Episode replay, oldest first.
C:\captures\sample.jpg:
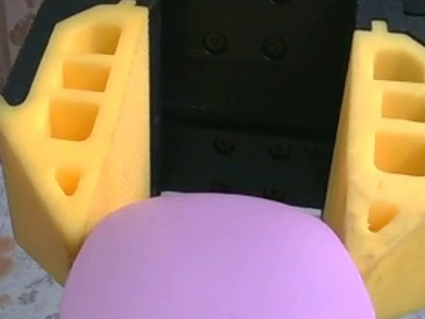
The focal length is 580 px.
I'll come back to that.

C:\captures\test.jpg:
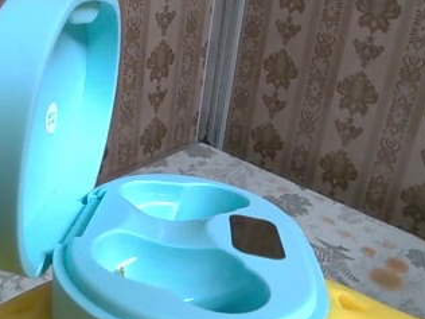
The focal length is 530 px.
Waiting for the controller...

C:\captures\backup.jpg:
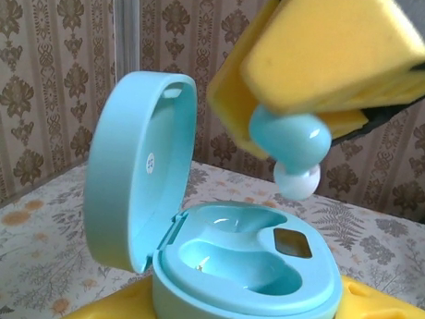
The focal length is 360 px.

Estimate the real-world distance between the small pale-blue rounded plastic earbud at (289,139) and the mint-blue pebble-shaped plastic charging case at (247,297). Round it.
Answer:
approximately 4 centimetres
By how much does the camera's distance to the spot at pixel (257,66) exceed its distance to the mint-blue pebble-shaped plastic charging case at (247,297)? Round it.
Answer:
approximately 2 centimetres
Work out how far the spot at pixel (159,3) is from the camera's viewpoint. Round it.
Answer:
approximately 79 centimetres
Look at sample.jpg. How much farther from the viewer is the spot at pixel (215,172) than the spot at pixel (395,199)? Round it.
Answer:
approximately 8 centimetres
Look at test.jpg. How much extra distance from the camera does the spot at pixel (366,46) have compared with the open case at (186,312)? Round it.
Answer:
approximately 75 centimetres
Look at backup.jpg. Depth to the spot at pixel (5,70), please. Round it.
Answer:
approximately 61 centimetres
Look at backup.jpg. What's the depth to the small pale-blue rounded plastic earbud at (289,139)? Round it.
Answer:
approximately 8 centimetres
